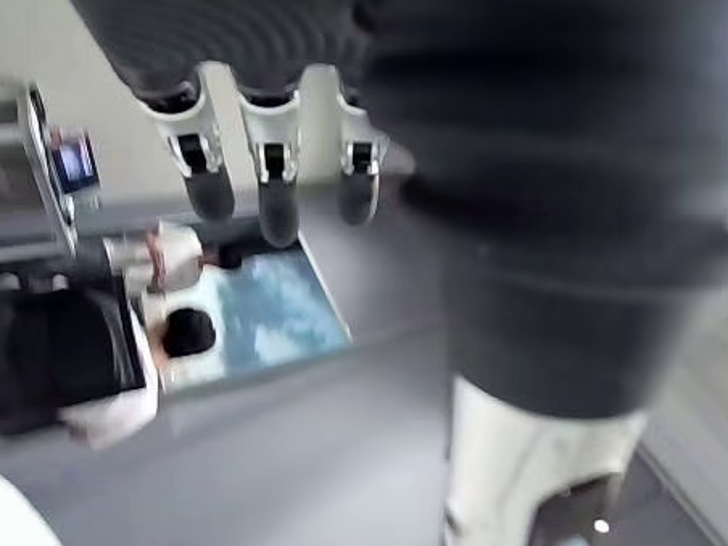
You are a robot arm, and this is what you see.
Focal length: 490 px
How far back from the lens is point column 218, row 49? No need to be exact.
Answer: 8 centimeters
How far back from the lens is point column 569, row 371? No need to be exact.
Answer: 7 centimeters
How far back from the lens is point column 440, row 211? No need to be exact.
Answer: 7 centimeters
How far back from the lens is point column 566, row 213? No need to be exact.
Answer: 6 centimeters
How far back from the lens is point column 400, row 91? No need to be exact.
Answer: 6 centimeters
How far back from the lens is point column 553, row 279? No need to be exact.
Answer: 7 centimeters
